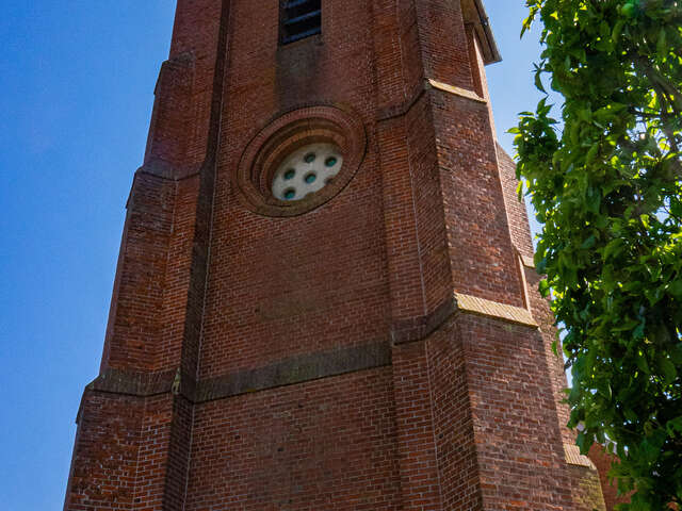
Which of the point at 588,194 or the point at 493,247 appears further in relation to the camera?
the point at 493,247

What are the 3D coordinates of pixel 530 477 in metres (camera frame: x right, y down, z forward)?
(1.94, 2.28, 7.94)

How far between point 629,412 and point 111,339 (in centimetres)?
768

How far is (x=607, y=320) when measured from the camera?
508 cm

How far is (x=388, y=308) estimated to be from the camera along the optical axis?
1020 cm

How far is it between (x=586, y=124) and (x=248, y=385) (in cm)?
617

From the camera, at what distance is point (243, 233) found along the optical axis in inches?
476

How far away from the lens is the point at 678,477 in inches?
180

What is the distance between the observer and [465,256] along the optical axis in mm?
9617

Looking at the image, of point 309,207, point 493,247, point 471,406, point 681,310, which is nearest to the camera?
point 681,310

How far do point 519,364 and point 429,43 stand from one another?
5985 millimetres

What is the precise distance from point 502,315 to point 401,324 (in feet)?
4.09

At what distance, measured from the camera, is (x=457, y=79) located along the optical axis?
12.1 metres

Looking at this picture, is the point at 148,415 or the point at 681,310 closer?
the point at 681,310

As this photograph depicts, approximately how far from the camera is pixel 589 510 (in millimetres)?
10000

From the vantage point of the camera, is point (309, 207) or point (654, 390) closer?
point (654, 390)

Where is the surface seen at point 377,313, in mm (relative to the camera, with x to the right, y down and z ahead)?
(486, 768, 10234)

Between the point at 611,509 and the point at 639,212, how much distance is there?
24.0 feet

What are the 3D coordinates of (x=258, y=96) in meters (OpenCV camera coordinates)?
(-1.49, -2.87, 13.92)

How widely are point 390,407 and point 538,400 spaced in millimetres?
1774

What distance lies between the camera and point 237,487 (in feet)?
31.3

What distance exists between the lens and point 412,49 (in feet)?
41.1

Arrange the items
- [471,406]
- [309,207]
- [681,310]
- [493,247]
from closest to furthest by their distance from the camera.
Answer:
[681,310] → [471,406] → [493,247] → [309,207]
